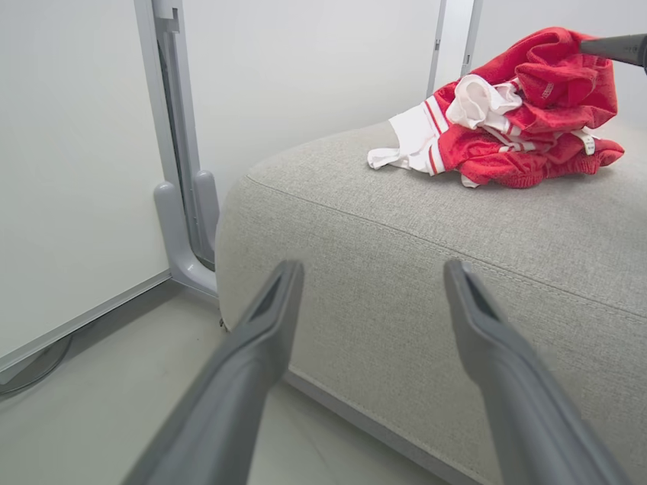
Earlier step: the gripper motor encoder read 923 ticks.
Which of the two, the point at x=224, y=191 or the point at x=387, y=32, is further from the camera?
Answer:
point at x=387, y=32
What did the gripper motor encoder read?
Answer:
The gripper motor encoder read 923 ticks.
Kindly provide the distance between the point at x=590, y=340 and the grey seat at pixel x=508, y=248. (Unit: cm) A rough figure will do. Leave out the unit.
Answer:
9
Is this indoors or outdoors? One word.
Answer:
Indoors
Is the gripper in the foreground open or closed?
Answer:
It is open.
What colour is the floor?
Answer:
The floor is grey.
